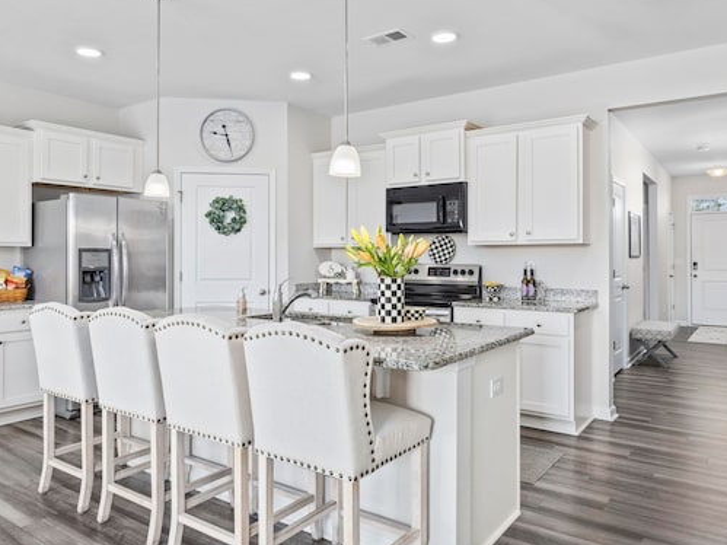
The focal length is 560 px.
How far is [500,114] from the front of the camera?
475 cm

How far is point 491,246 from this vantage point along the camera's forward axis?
4796mm

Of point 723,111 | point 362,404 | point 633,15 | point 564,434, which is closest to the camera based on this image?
point 362,404

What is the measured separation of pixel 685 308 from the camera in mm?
9862

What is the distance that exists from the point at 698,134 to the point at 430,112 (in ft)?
11.2

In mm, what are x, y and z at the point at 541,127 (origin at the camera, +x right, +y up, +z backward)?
(1340, 1095, -4253)

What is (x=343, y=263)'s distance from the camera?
5.71 meters

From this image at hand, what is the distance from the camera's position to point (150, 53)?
393 centimetres

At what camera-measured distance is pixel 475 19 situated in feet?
11.2

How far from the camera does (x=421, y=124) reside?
17.0 feet

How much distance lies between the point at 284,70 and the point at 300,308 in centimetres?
220

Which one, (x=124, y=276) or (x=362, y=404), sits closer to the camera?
(x=362, y=404)

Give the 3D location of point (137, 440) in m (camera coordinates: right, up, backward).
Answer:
(-1.24, -0.92, -3.04)

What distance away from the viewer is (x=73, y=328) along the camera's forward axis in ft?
8.79

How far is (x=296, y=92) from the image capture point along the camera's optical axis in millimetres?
4920

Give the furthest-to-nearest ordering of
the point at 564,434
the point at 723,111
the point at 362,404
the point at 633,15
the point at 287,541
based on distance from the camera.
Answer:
the point at 723,111 > the point at 564,434 > the point at 633,15 > the point at 287,541 > the point at 362,404

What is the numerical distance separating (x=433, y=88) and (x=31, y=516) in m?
4.13

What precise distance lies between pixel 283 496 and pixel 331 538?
278mm

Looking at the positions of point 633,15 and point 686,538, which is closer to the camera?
point 686,538

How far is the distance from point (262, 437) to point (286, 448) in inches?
4.2

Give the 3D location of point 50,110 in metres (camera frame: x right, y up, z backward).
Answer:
(-2.77, 1.44, -4.85)

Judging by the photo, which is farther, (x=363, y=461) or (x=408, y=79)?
(x=408, y=79)

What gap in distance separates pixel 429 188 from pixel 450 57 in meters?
1.10
